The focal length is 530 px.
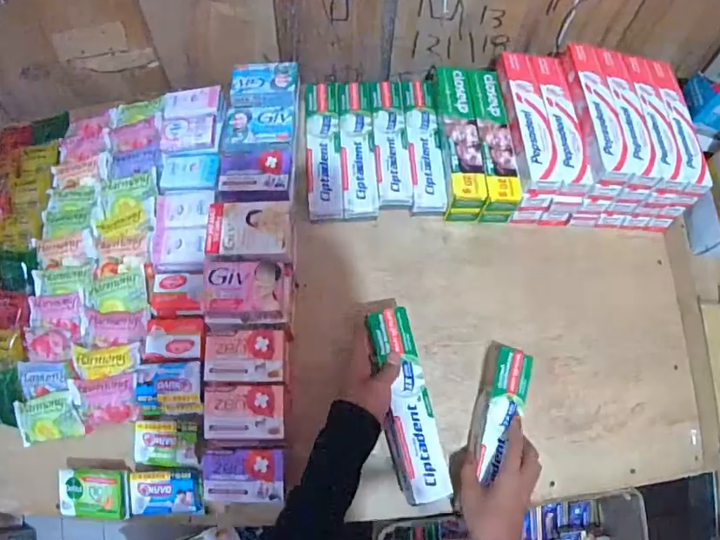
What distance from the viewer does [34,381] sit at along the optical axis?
1.958ft

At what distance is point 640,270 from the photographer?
71.2 centimetres

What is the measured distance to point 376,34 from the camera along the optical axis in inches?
29.65

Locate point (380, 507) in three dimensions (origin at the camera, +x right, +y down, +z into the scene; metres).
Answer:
(0.020, 0.279, 0.584)

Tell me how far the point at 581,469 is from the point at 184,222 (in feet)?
2.012

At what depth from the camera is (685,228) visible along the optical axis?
2.408ft

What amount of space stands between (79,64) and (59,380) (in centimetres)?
48.5

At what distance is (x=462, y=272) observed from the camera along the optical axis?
70.0cm

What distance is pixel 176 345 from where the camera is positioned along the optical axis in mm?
611

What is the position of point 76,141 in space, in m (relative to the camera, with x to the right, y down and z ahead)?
(-0.439, -0.206, 0.724)

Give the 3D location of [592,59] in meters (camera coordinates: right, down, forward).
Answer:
(0.327, -0.315, 0.680)

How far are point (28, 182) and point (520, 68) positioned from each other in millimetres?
749

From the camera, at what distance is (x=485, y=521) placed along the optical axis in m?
0.514

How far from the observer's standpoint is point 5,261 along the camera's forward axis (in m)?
0.657

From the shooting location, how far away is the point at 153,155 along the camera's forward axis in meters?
0.722
